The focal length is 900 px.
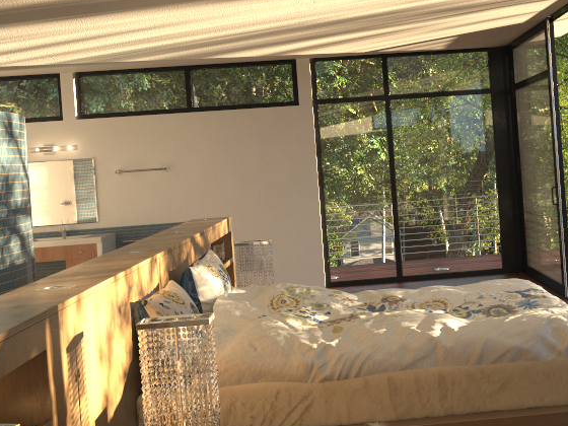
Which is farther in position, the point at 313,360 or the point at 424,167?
the point at 424,167

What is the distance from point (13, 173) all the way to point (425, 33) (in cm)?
339

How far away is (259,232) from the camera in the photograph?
31.8 feet

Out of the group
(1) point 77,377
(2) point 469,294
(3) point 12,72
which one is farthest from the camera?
(3) point 12,72

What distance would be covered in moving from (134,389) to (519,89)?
633 cm

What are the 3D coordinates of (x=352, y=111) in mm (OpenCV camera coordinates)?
(737, -1101, 9651)

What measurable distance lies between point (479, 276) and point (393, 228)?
1.07m

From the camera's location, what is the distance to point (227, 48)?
5.49 m

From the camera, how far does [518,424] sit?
11.9 ft

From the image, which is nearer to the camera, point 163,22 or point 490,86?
point 163,22

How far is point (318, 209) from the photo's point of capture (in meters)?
9.63

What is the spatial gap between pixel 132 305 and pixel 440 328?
131 cm

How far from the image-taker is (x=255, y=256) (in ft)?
20.2

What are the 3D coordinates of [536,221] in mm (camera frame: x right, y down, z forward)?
(2508, 94, 8741)

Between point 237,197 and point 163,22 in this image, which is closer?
point 163,22

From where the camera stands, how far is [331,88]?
9652 mm

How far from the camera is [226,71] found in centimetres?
968

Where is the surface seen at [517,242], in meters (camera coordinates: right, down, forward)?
(2.55, 0.34, 9.62)

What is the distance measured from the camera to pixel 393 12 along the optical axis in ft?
17.8

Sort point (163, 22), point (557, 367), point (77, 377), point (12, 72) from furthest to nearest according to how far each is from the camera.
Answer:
point (12, 72), point (163, 22), point (557, 367), point (77, 377)

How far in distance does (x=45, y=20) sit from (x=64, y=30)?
278 millimetres

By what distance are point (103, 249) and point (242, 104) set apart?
205cm

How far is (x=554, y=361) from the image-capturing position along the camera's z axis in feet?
12.1
